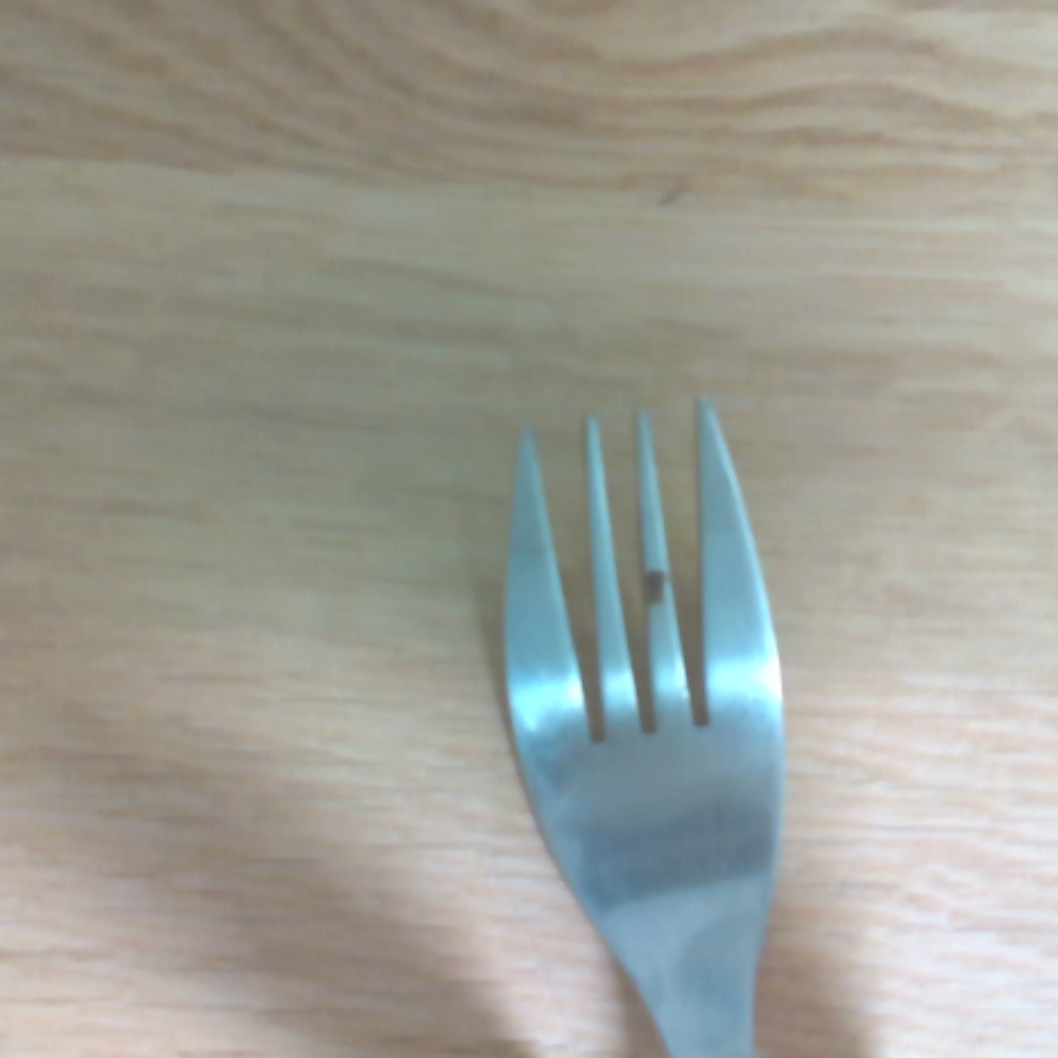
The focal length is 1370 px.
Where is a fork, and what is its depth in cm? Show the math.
Pixel: (662, 818)
Opposite edges: (517, 749), (779, 723)
Span in pixels = √((779 - 517)² + (749 - 723)²) = 263 px
Real span ≈ 2.7 cm
Depth = focal length × real span / span in pixels = 1370 × 2.7 / 263 = 14.1 cm
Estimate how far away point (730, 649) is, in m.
0.145
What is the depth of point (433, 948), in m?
0.146
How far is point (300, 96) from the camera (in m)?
0.151
